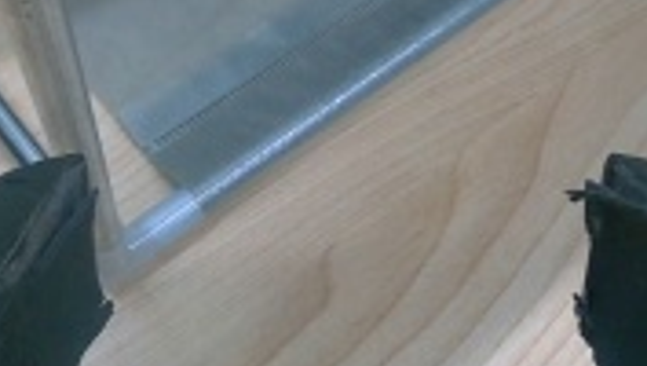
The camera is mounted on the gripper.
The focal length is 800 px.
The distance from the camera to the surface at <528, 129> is 0.263 m.
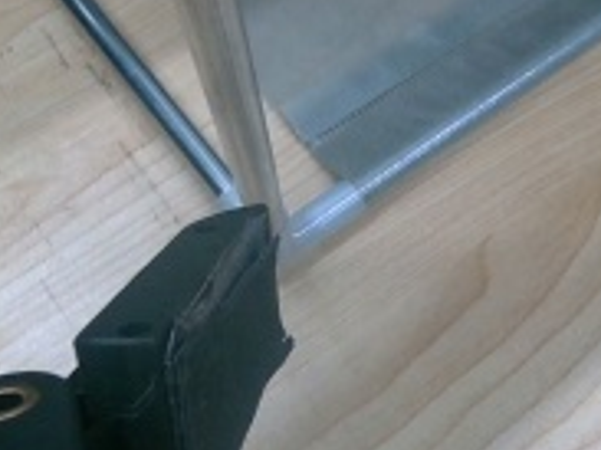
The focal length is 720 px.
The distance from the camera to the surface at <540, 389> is 0.195 m.
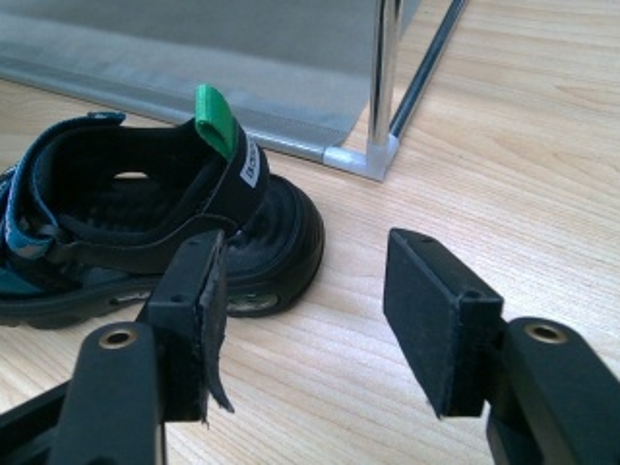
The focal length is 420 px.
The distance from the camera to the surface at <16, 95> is 0.317 m.
